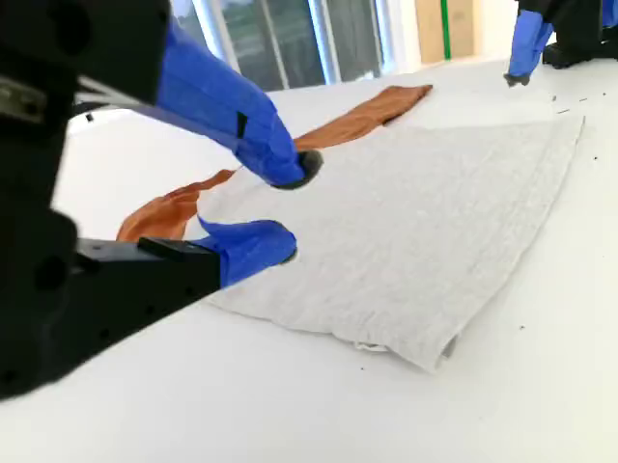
1. Please determine how far apart the spot at pixel column 266, row 162 and the spot at pixel column 568, row 59 are. Measure in cm. Number only.
47
2. depth of the spot at pixel column 266, row 162
Measure in cm. Number only.
11
3. Say the depth of the spot at pixel column 568, row 59. Measure in cm. Number only.
46
4. Does the spot at pixel column 559, row 54 sit beyond the 30 cm mark from the camera? Answer yes or no.
yes
